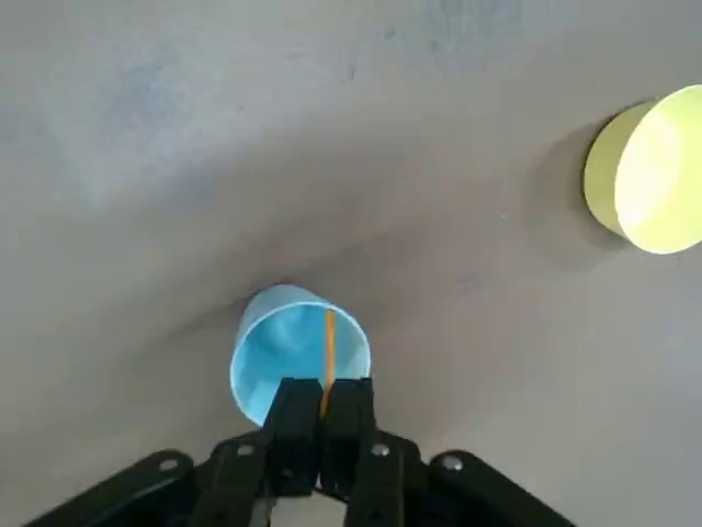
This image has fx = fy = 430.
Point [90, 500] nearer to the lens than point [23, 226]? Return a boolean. True
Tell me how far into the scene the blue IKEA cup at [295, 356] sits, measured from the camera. About 30.1 centimetres.
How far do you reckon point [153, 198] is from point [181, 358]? About 11.2 centimetres.
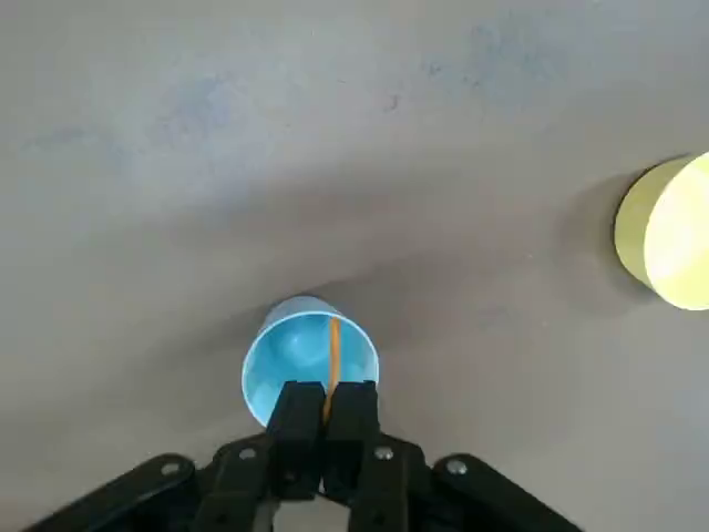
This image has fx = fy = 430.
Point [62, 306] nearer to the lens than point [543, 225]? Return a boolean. True
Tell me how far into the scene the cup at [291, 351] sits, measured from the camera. About 31.2 centimetres.
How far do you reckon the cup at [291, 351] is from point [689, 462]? About 41.2 centimetres.
